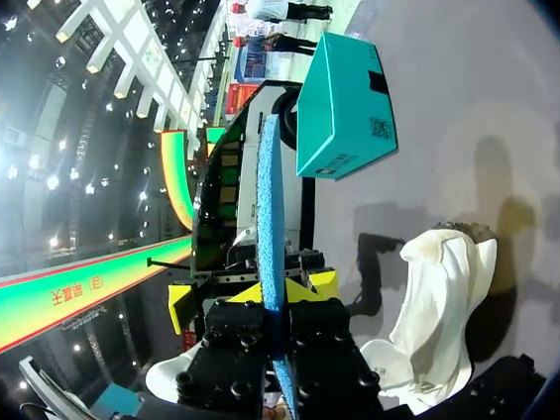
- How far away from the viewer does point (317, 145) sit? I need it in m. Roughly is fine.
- 0.7 meters
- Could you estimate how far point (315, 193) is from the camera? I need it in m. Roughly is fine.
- 1.0 meters
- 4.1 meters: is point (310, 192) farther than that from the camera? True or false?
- false
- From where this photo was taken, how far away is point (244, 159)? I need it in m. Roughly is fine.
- 2.6 meters
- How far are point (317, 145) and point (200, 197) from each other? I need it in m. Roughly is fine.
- 2.2 meters
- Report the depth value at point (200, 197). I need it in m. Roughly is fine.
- 2.6 meters
